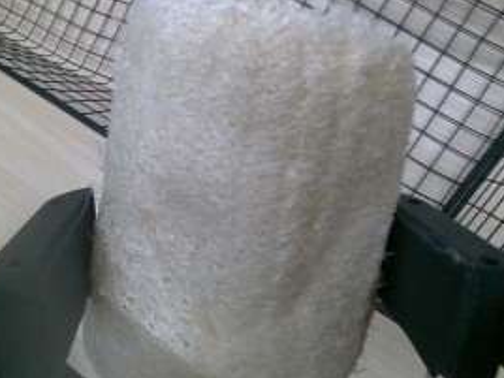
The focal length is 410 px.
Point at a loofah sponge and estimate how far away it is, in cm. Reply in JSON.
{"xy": [264, 96], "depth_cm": 6.2}
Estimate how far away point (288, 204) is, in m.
0.066
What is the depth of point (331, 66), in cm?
6.2
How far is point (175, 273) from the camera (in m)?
0.073
